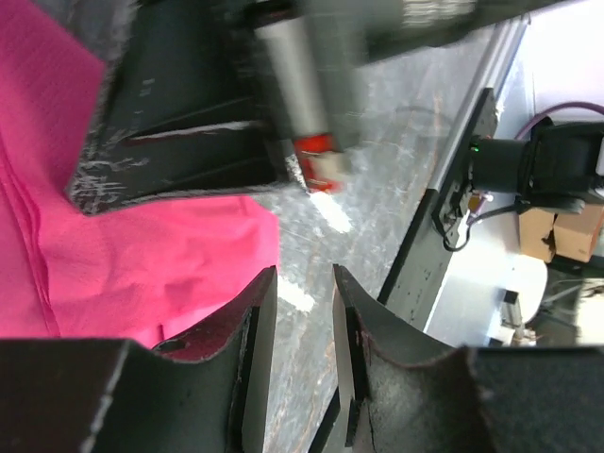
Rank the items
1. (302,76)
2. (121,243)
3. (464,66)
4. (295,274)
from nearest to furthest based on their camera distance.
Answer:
1. (302,76)
2. (121,243)
3. (295,274)
4. (464,66)

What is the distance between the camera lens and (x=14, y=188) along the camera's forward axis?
122mm

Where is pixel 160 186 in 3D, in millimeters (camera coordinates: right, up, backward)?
(-52, 15, -130)

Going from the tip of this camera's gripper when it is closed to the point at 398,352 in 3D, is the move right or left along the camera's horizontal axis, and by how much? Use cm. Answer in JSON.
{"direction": "right", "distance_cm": 1.9}

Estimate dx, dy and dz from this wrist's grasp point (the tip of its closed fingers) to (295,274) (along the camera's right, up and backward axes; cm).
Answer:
(-0.6, -1.2, -9.7)

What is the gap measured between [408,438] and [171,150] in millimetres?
106

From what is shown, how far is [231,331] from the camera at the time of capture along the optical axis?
8.3cm

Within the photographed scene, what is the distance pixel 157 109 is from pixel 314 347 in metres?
0.22

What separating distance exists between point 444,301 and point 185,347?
0.47 m

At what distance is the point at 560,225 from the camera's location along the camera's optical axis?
2.237 feet

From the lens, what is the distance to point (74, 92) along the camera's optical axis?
0.430ft

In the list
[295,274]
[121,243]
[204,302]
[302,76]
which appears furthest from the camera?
[295,274]

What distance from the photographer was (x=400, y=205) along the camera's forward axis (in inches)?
13.64

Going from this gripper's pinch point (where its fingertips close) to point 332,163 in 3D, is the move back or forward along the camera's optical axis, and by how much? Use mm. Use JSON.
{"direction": "back", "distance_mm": 47}

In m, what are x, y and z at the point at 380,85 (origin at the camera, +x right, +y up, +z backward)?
(0.057, 0.110, -0.284)

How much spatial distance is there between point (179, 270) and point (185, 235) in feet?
0.06

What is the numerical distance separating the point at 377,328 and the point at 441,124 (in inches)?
13.73

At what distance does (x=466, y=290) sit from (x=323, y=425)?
0.34 meters

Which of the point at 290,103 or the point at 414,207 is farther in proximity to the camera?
the point at 414,207

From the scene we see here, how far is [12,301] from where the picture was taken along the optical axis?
0.422 feet

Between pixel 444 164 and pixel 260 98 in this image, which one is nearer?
pixel 260 98

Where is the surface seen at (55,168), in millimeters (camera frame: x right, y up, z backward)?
(-89, 21, -129)

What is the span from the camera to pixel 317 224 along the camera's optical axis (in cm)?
25.5

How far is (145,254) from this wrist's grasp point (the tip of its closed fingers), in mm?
71

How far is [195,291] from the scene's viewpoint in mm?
185

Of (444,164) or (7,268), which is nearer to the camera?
(7,268)

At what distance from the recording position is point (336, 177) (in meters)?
0.10
